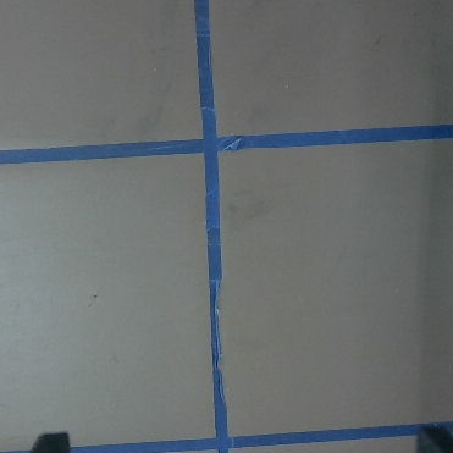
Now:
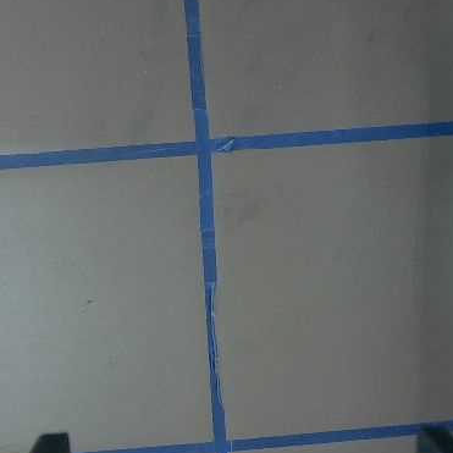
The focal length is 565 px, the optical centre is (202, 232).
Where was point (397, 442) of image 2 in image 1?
[398, 442]
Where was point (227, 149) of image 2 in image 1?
[234, 148]
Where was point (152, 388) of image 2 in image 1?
[155, 384]
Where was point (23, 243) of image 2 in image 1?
[31, 237]
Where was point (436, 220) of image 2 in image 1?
[440, 222]
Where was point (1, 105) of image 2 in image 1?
[12, 100]
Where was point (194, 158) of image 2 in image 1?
[201, 156]
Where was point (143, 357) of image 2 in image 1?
[147, 352]
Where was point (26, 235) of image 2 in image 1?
[33, 229]
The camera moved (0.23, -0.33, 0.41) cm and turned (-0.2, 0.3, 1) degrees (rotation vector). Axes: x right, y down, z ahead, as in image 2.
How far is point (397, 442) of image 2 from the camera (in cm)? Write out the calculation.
In image 1: (398, 442)
Lens distortion: small
With the camera's turn undone = (398, 442) rotated by (0.2, -0.3, -1) degrees = (398, 436)
Shift in y = 436 - 442 = -6 px, too small to triangulate
Depth by eye ≈ 46.7 cm
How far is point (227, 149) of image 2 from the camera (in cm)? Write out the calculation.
In image 1: (234, 148)
Lens distortion: small
With the camera's turn undone = (234, 148) rotated by (0.2, -0.3, -1) degrees = (230, 145)
Shift in y = 145 - 149 = -4 px, too small to triangulate
Depth by eye ≈ 41.2 cm
